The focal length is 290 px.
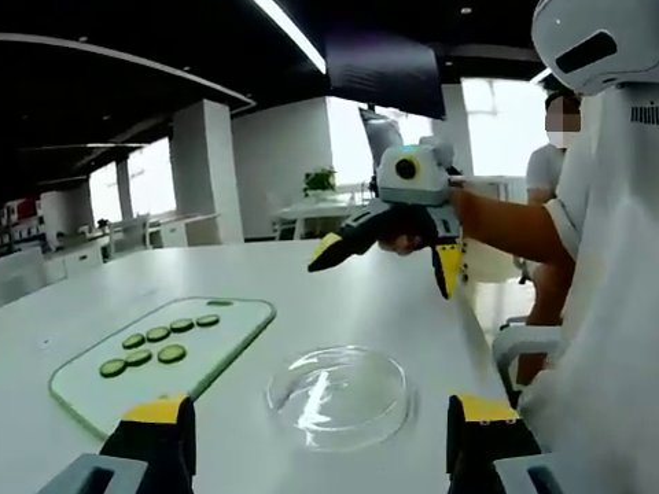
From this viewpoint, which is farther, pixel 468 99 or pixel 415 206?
pixel 468 99

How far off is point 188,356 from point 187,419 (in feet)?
0.688

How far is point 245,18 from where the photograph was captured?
2275mm

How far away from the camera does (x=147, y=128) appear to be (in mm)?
4302

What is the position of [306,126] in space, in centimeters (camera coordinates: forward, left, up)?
(493.2, 39.5, 217.4)

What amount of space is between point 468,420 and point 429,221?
0.247 meters

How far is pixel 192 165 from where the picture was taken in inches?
165.21

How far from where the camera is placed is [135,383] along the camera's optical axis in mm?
207

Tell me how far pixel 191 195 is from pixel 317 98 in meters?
2.790

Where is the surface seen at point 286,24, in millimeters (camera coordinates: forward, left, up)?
(2120, 381, 2109)

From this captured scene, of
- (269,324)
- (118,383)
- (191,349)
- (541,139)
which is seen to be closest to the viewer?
(118,383)

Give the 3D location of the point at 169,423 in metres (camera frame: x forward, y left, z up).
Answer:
(0.073, 0.053, -0.059)

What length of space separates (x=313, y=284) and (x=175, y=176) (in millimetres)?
4816

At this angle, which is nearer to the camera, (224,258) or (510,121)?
(224,258)

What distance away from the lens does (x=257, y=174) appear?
5.292 m

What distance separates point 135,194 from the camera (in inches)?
201.48

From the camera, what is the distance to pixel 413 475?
0.122m

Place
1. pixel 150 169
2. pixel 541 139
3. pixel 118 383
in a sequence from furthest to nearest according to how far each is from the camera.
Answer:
pixel 150 169
pixel 541 139
pixel 118 383

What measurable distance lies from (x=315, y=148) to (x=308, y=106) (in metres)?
0.841

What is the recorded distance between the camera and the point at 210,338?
30.2 centimetres

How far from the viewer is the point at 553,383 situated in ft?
0.749

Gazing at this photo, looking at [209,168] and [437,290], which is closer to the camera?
[437,290]

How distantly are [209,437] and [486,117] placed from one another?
5.335 metres
